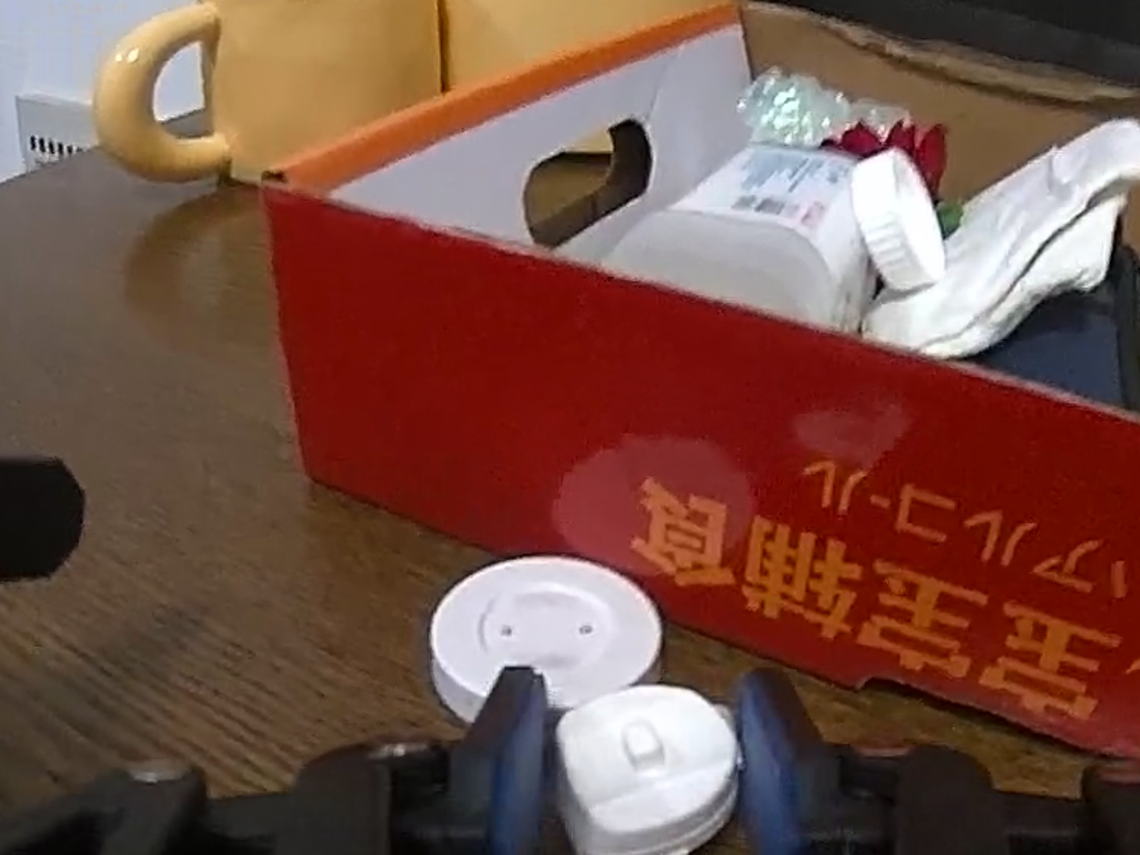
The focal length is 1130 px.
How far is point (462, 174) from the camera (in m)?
0.263
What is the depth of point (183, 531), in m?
0.233
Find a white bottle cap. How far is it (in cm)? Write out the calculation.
Location: (575, 624)
Edge pixels: (430, 647), (660, 621)
Size in the image = √((660 - 430)² + (647 - 621)²) = 231 px
Physical size ≈ 4.1 cm
Distance from the camera = focal length · physical size / size in the image = 1130 · 4.1 / 231 = 20.1 cm
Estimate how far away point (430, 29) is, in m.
0.419
